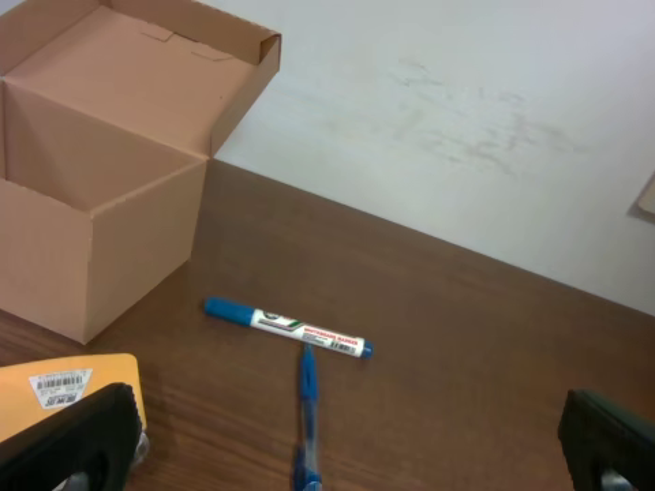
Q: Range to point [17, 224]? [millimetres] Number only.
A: 267
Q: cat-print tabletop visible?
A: No
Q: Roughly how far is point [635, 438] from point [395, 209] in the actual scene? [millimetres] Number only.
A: 564
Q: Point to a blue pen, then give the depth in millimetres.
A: [307, 423], 293 millimetres
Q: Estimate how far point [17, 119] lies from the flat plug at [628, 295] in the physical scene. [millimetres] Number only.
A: Can't see any flat plug
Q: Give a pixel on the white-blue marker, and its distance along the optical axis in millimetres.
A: [287, 328], 356 millimetres
